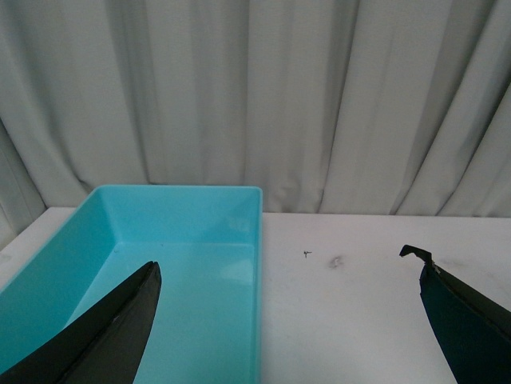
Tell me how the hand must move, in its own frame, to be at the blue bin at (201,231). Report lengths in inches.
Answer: Move the gripper 3.6 in left, 9.0 in down and 13.0 in forward.
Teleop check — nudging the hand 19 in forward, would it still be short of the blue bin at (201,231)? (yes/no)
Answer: No.
